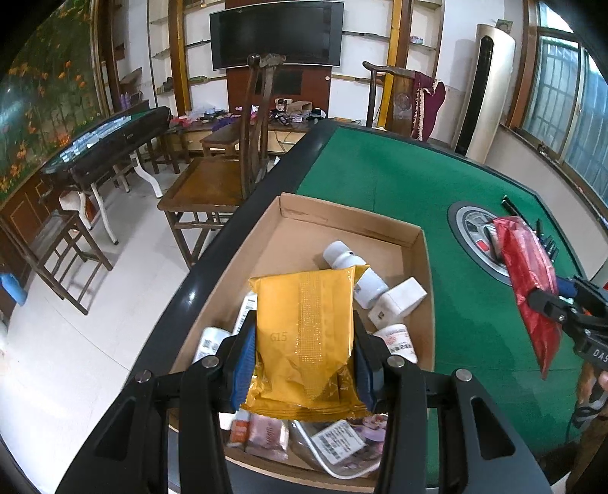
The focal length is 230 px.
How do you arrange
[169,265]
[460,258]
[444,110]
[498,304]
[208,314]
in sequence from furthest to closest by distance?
1. [444,110]
2. [169,265]
3. [460,258]
4. [498,304]
5. [208,314]

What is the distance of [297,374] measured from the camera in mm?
91

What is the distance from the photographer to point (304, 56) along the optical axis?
152.0 centimetres

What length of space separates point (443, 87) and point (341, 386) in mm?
1456

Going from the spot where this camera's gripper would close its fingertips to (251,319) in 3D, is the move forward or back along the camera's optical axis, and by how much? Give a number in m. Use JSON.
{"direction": "back", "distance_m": 0.026}

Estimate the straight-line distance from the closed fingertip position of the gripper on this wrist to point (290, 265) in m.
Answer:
0.152

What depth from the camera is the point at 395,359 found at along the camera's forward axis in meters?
0.077

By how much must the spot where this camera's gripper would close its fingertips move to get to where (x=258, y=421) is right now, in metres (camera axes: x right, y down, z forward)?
(-0.037, 0.102, 0.025)

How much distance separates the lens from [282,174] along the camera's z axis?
1.408 ft

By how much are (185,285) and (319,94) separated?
2.274 meters

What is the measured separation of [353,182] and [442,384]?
40.9 cm

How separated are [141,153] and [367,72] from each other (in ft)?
8.215

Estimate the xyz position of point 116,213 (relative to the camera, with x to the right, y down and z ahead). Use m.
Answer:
(-1.640, -0.376, 1.552)

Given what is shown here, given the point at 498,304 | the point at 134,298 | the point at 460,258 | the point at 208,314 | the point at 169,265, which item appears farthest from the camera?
the point at 169,265

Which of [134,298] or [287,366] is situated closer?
[287,366]

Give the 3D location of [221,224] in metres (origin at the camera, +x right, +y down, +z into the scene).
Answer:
(-0.330, -0.130, 0.904)

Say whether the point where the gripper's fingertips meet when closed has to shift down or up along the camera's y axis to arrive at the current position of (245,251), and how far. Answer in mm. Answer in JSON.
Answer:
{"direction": "up", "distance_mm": 40}

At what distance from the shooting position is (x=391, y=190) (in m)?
0.414

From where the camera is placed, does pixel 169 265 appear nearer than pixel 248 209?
No

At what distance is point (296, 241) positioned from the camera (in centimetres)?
30.8

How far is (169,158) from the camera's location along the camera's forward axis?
2039 mm

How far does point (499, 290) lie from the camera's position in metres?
0.262

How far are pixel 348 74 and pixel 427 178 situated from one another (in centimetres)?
192.4

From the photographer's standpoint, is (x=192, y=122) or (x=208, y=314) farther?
(x=192, y=122)

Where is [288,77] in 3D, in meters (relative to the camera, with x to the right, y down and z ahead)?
(-0.143, -1.717, 1.763)

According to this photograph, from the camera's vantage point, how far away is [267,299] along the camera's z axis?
10.7 cm

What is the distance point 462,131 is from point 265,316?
2.195m
